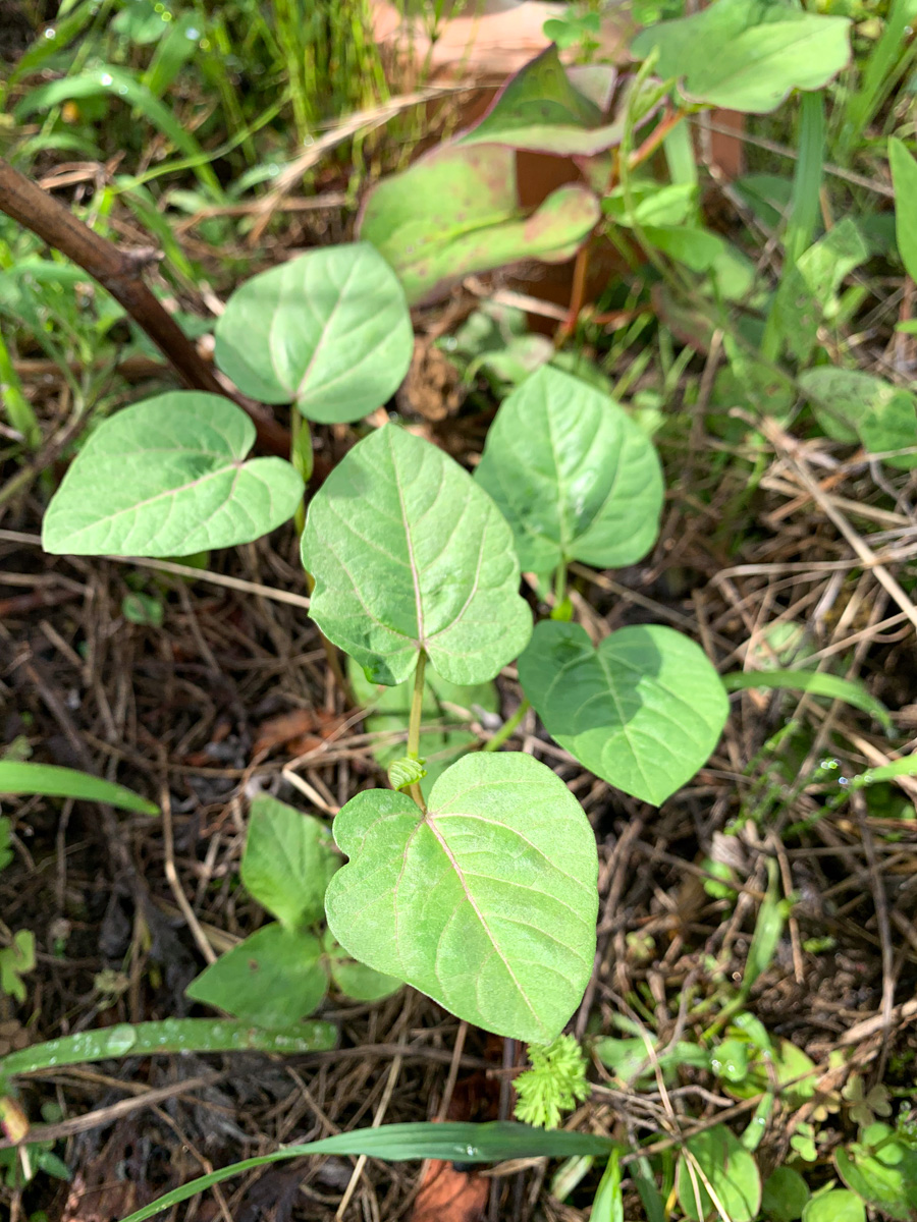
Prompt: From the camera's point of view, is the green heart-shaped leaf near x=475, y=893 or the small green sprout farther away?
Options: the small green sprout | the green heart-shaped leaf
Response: the small green sprout

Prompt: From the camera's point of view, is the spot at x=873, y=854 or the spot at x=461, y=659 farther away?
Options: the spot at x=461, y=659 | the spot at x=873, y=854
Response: the spot at x=873, y=854

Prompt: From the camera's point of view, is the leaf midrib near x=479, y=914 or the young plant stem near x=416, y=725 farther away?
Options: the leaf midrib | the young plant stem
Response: the young plant stem

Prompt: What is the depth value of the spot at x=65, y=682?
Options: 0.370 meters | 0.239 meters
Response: 0.370 meters

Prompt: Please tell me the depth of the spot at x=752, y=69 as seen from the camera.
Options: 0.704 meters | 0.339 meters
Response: 0.339 meters

